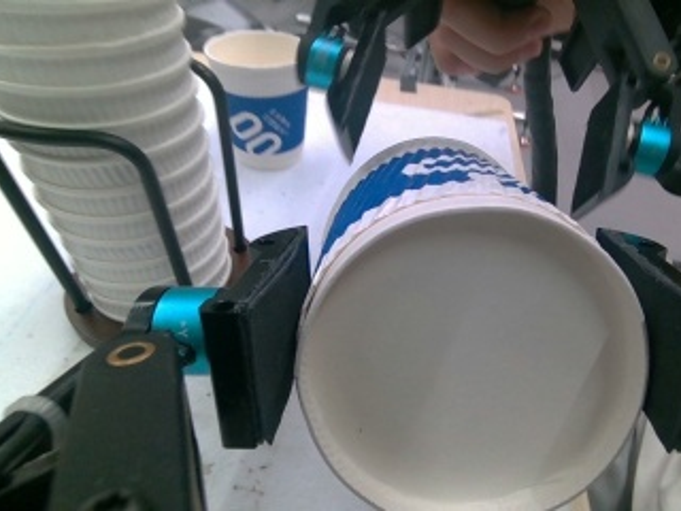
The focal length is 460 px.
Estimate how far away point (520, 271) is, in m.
0.076
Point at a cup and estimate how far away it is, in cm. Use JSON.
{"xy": [469, 352], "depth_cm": 7.8}
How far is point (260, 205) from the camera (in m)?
0.355
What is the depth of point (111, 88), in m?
0.171
